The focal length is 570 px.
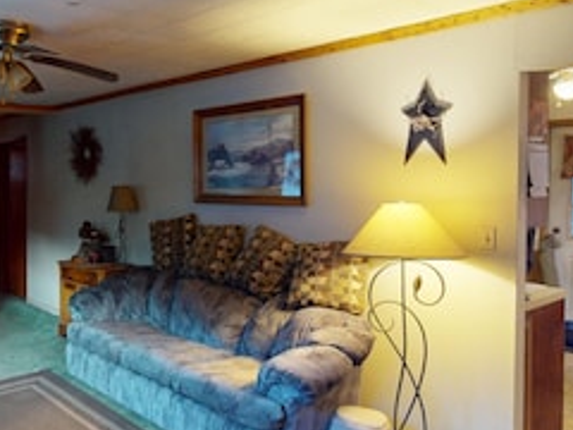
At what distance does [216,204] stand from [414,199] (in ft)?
5.09

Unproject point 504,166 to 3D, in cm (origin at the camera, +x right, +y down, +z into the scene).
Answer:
(99, -25, 327)

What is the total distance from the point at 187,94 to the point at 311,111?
48.0 inches

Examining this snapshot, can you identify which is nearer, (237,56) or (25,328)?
(237,56)

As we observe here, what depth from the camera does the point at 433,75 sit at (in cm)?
345

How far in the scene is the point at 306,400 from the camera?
3.02 meters

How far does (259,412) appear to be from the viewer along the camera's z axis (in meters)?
3.01

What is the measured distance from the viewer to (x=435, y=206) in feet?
11.5

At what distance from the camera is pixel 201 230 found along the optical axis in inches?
177

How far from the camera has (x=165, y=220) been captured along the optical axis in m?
4.78

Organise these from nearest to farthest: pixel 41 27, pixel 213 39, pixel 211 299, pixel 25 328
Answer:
1. pixel 41 27
2. pixel 213 39
3. pixel 211 299
4. pixel 25 328

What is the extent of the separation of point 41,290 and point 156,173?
233cm

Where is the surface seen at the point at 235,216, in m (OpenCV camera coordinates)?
(-0.44, 0.01, 4.41)

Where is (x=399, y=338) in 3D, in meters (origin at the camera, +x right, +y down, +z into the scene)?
(0.57, 0.71, 3.69)

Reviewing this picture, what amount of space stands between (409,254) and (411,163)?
71 centimetres

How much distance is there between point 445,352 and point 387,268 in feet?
1.73

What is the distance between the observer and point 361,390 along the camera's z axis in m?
3.84

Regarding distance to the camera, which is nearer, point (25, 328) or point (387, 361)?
point (387, 361)

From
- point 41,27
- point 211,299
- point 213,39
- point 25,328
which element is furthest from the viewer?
point 25,328

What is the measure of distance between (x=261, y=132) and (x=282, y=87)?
13.8 inches

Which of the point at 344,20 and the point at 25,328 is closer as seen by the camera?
the point at 344,20

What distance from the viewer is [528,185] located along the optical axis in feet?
10.9

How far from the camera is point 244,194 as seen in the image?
14.1 ft
